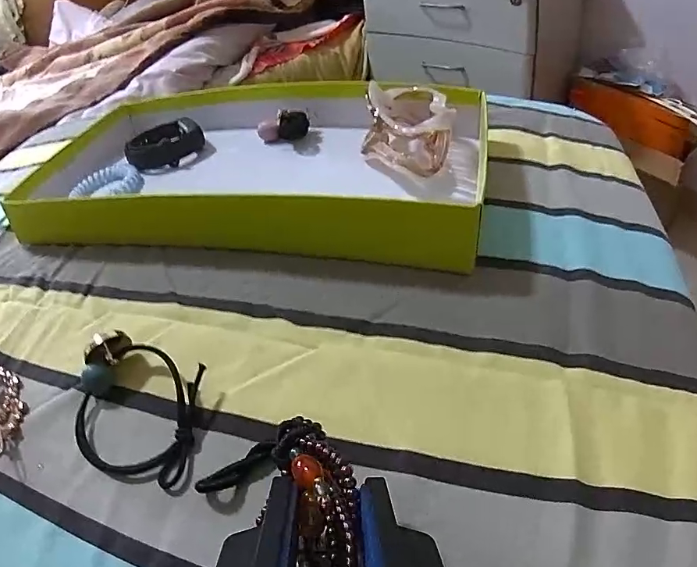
- the spot at 289,562 distance from viewpoint: 3 in
- the spot at 615,491 depth estimate: 5 in
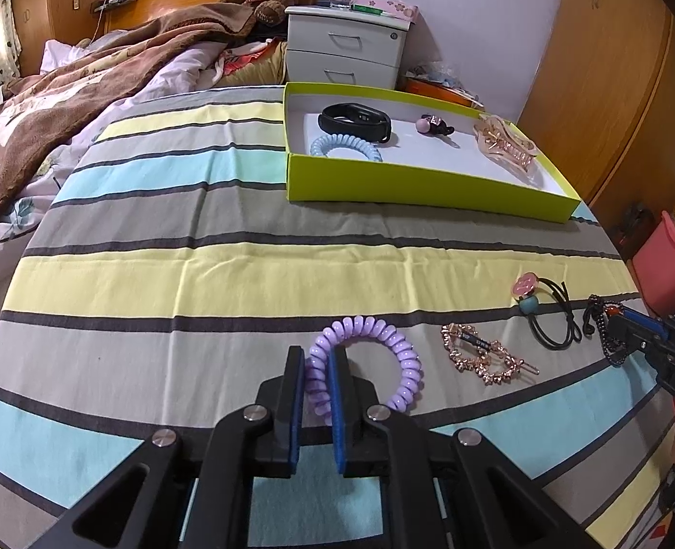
- the spot at 120,130 distance from viewpoint: 9 in
- the spot at 194,120 depth estimate: 9 in
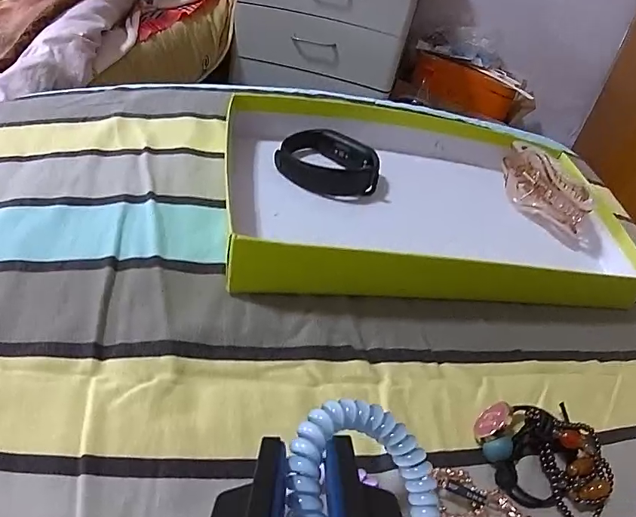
- the spot at 299,167 distance from viewpoint: 11 in
- the spot at 619,29 depth estimate: 43 in
